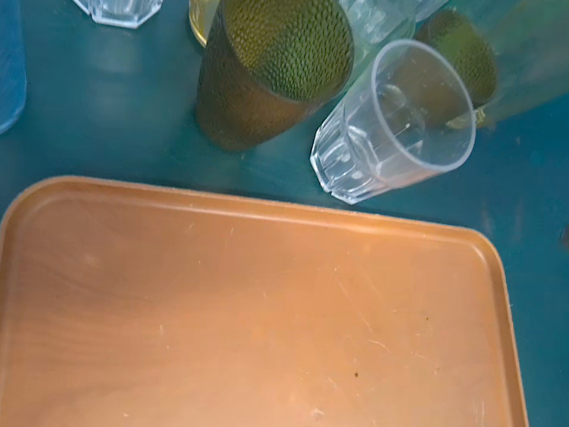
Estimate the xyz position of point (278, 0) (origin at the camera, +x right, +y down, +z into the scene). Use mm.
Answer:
(-4, -113, 233)

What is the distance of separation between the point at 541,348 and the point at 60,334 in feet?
1.308

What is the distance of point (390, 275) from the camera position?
0.316 meters

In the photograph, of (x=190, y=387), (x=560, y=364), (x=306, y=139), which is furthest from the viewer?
(x=560, y=364)

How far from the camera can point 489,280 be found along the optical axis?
0.360 meters

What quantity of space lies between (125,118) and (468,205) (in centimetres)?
30.5

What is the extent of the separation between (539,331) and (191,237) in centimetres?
33.5

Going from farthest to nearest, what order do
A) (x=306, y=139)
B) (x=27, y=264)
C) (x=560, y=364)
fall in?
(x=560, y=364)
(x=306, y=139)
(x=27, y=264)

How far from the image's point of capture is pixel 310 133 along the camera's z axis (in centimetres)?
32.2

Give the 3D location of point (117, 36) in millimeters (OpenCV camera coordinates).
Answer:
(-113, -111, 271)

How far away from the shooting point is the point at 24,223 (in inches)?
8.36

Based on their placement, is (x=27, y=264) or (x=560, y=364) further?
(x=560, y=364)

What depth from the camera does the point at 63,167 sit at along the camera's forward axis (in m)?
0.233

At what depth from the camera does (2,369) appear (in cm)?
19.1

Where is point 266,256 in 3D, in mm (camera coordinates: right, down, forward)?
(-13, 28, 272)

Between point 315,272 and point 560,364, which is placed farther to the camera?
point 560,364

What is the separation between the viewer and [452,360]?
0.322 m

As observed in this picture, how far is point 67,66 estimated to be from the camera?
25.0cm

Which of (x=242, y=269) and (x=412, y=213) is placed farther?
(x=412, y=213)

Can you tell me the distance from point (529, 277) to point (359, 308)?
0.675ft

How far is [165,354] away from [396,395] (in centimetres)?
16.8

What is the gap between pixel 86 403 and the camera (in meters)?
0.204

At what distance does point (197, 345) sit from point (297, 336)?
68mm
